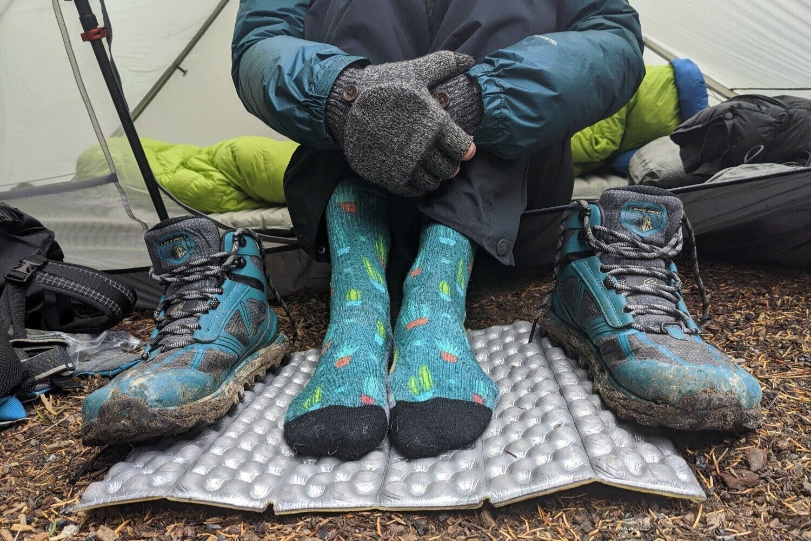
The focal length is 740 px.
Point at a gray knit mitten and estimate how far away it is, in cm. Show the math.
Position in the image: (399, 123)
Opposite edges: (379, 66), (423, 192)
Span in pixels = √((423 − 379)² + (192 − 66)²) = 133 px
Real span ≈ 13.1 cm
Distance from the camera = focal length × real span / span in pixels = 740 × 13.1 / 133 = 72.9 cm
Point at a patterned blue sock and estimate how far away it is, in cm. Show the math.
Position in the image: (350, 334)
Opposite edges: (338, 456), (365, 183)
Span in pixels = √((365 − 338)² + (456 − 183)²) = 274 px
Real span ≈ 26.6 cm
Distance from the camera = focal length × real span / span in pixels = 740 × 26.6 / 274 = 71.8 cm
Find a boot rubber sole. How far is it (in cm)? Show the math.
Position in the image: (644, 408)
Opposite edges: (538, 327), (756, 427)
Span in pixels = √((756 − 538)² + (427 − 327)²) = 240 px
Real span ≈ 20.4 cm
Distance from the camera = focal length × real span / span in pixels = 740 × 20.4 / 240 = 62.9 cm
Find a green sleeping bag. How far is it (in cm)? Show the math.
Position in the image: (631, 121)
Opposite edges: (574, 167), (676, 86)
Span in pixels = √((676 − 574)² + (167 − 86)²) = 130 px
Real span ≈ 21.7 cm
Distance from the camera = focal length × real span / span in pixels = 740 × 21.7 / 130 = 123.5 cm
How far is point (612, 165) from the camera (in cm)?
125.5
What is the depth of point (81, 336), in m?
0.99
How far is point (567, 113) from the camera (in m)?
0.77
